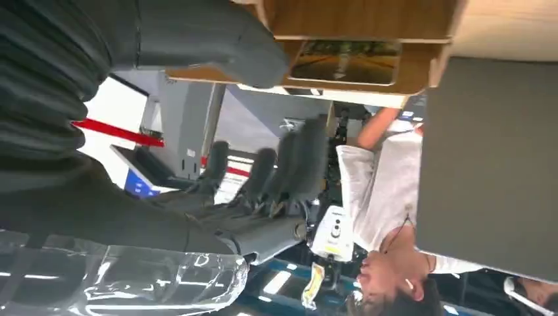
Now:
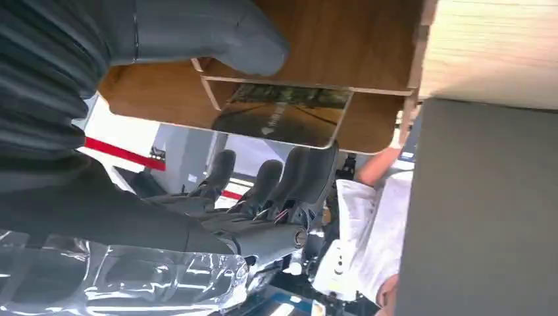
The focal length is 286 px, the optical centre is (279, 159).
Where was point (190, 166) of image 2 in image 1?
[188, 142]
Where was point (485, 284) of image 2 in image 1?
[488, 208]
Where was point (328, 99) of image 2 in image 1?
[381, 49]
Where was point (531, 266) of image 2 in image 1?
[525, 192]
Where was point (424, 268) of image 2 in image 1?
[438, 200]
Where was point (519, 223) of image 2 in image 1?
[515, 159]
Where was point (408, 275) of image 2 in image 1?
[425, 206]
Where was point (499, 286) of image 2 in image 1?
[500, 209]
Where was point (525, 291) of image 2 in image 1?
[520, 211]
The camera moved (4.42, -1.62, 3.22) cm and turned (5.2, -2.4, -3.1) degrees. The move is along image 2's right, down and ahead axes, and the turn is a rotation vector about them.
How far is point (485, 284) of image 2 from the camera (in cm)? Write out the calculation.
Same point in image 1: (488, 208)
Lens distortion: small
Without the rotation = (488, 208) rotated by (-5.2, 2.4, 3.1) degrees = (508, 250)
Disparity in y = 250 − 284 = -34 px
Pixels from centre = 250 − 159 = 91 px
Depth = (focal length × move down − pixels from centre × move ahead) / disparity = (286 × (-1.62) − 91 × 3.22) / (-34) = (-463.32 − 293.02) / (-34) = -756.34 / (-34) = 22.2 cm
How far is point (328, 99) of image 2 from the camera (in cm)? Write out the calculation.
Same point in image 1: (381, 49)
Lens distortion: small
Without the rotation = (381, 49) rotated by (-5.2, 2.4, 3.1) degrees = (397, 82)
Disparity in x = 397 − 328 = 69 px
Pixels from centre = 397 − 279 = 118 px
Depth = (focal length × move right − pixels from centre × move ahead) / disparity = (286 × 4.42 − 118 × 3.22) / 69 = (1264.12 − 379.96) / 69 = 884.16 / 69 = 12.8 cm
